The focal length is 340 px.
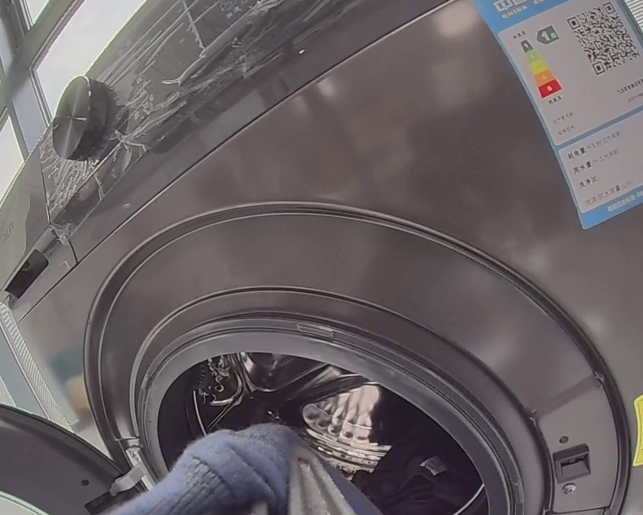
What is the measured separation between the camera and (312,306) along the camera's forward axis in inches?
7.70

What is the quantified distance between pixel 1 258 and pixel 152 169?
0.267 metres

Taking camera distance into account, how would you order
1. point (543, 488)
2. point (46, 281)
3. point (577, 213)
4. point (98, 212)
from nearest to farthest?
point (577, 213) → point (543, 488) → point (98, 212) → point (46, 281)

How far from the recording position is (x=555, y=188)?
13.7cm

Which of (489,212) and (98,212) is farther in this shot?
(98,212)

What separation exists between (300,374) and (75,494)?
382mm

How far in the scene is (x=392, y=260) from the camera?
0.563 feet

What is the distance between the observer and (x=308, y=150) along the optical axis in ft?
0.545

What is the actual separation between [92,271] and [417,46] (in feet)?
0.884

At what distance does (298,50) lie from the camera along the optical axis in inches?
5.94

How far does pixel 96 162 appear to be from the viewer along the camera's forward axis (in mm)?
200

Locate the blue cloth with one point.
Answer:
(215, 479)

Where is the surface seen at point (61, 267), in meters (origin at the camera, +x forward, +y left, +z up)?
(0.249, 0.227, -0.008)

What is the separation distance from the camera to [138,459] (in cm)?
29.8

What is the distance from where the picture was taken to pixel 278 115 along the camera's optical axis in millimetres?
165

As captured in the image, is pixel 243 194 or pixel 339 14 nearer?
pixel 339 14

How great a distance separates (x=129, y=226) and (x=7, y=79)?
1.754 metres

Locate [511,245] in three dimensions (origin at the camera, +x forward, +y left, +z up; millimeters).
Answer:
(150, -87, 6)
